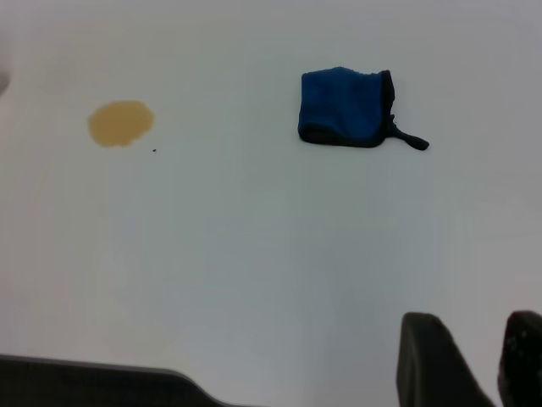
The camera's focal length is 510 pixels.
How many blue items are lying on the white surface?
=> One
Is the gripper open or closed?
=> Slightly open
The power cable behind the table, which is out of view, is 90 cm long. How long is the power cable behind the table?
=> The power cable is 90 cm long.
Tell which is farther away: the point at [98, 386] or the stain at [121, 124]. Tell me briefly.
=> The stain at [121, 124].
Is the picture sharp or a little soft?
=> A little soft
